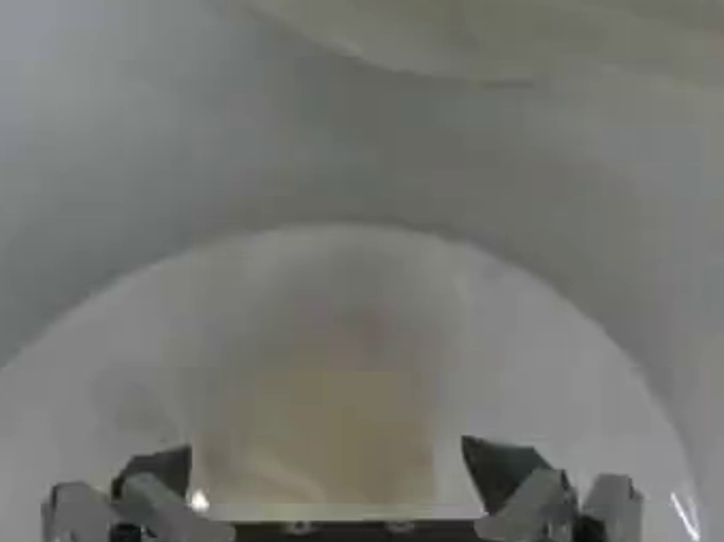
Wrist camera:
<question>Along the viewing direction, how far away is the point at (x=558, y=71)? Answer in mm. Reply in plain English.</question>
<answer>From the viewpoint of this photo, the point at (x=558, y=71) is 291 mm away.</answer>
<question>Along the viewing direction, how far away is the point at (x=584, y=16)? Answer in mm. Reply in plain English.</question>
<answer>From the viewpoint of this photo, the point at (x=584, y=16) is 296 mm away.</answer>
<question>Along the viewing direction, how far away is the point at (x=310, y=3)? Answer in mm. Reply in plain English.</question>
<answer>From the viewpoint of this photo, the point at (x=310, y=3) is 247 mm away.</answer>
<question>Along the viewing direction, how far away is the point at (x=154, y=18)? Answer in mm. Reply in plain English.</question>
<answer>From the viewpoint of this photo, the point at (x=154, y=18) is 233 mm away.</answer>
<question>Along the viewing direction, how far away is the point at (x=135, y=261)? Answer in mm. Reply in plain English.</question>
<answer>From the viewpoint of this photo, the point at (x=135, y=261) is 229 mm away.</answer>
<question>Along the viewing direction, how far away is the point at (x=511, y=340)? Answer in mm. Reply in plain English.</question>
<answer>From the viewpoint of this photo, the point at (x=511, y=340) is 267 mm away.</answer>
